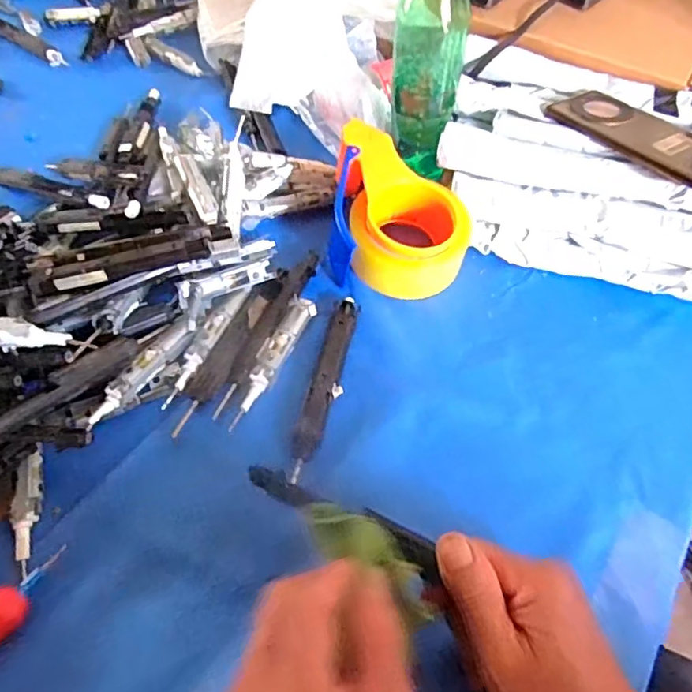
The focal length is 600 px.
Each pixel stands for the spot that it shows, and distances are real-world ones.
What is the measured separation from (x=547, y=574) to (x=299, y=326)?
10.05 inches

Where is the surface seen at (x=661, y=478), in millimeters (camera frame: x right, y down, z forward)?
(224, 93, 425)

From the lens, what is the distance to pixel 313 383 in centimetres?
45.4

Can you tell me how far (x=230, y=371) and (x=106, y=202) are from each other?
0.670 feet

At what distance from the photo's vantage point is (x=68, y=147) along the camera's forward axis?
0.636 m

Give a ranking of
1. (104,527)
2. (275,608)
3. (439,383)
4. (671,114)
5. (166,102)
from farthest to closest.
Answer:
(166,102) → (671,114) → (439,383) → (104,527) → (275,608)

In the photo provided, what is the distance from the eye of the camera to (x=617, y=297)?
1.681 feet

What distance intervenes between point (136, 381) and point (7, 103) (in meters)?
0.444

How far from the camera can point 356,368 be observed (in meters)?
0.467

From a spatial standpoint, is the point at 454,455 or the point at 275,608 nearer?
the point at 275,608

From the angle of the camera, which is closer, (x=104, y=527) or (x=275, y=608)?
(x=275, y=608)

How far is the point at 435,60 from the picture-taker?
496 millimetres

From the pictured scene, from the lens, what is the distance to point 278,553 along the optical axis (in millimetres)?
405

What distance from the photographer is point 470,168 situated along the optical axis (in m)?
0.529

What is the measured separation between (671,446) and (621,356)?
8.1 centimetres

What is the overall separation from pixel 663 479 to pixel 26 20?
87.1 centimetres

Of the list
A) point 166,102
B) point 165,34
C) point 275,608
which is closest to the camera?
point 275,608

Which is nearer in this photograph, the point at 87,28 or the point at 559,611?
the point at 559,611

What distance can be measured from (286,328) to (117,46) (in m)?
0.480

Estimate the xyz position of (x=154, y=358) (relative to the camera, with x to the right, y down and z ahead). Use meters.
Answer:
(-0.142, 0.009, 0.447)

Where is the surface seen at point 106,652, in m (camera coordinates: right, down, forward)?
(-0.144, 0.184, 0.373)

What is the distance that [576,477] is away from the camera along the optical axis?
42.9 cm

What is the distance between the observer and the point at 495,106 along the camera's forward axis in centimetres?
54.3
